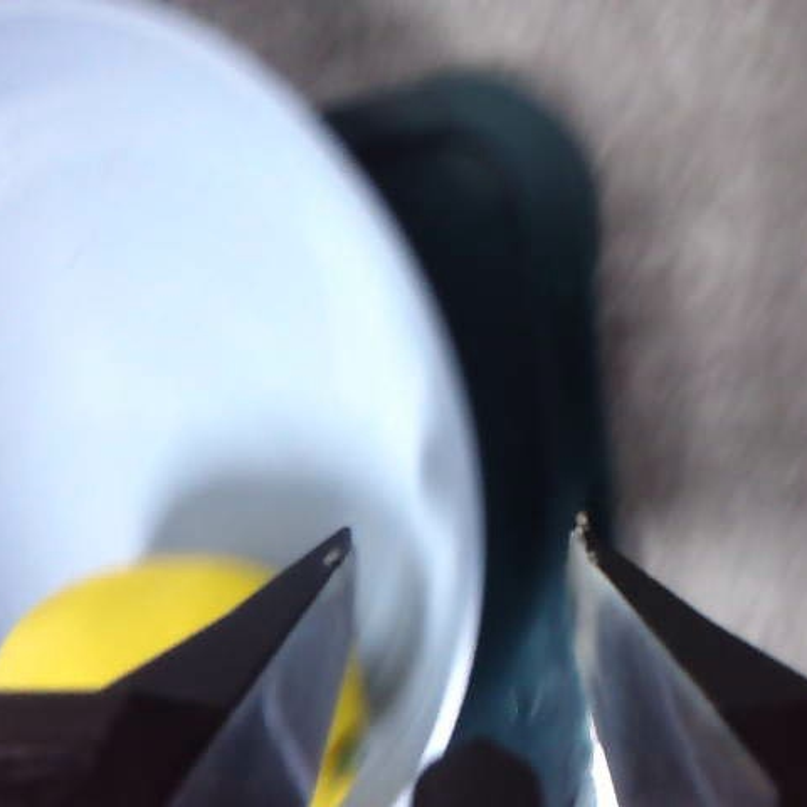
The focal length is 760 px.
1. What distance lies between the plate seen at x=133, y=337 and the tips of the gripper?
10.0 centimetres
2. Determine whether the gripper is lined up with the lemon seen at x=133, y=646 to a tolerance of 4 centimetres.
nope
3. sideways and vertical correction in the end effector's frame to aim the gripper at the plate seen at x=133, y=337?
left 7.5 centimetres / up 2.4 centimetres
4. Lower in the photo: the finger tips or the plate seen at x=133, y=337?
the finger tips
